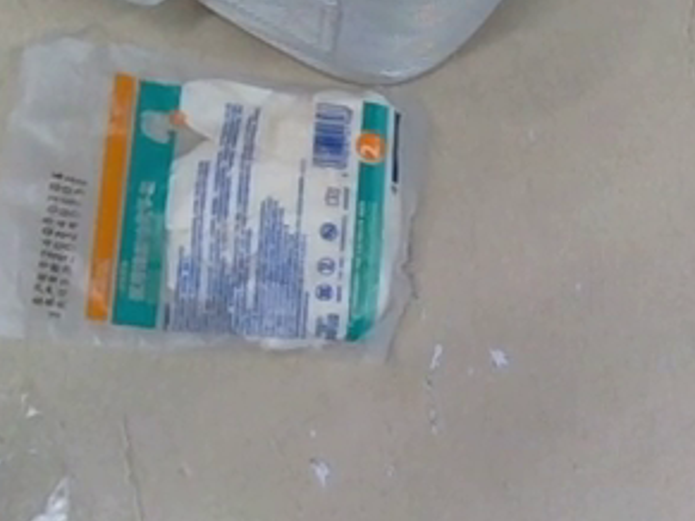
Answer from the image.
What is the distance between the camera and pixel (464, 72)?
[A] 10.2 inches
[B] 14.6 inches
[B]
What's the distance to pixel (476, 491) from the camera position?
[A] 9.1 inches
[B] 13.4 inches
[C] 4.2 inches
[D] 6.2 inches
[B]
Depth estimate for pixel (641, 60), please.
[A] 10.3 inches
[B] 14.9 inches
[C] 7.1 inches
[D] 4.9 inches
[B]
Distance of pixel (309, 316) from the lens?
[A] 13.3 inches
[B] 8.5 inches
[C] 5.5 inches
[D] 3.5 inches
[A]
Pixel (607, 70): more than 20 inches from the lens or not?
[A] No
[B] Yes
[A]
What's the camera's distance to pixel (552, 72)?
[A] 14.7 inches
[B] 22.7 inches
[C] 9.6 inches
[D] 34.9 inches
[A]
what depth is pixel (352, 280) at
[A] 9.0 inches
[B] 13.4 inches
[C] 4.1 inches
[D] 6.1 inches
[B]
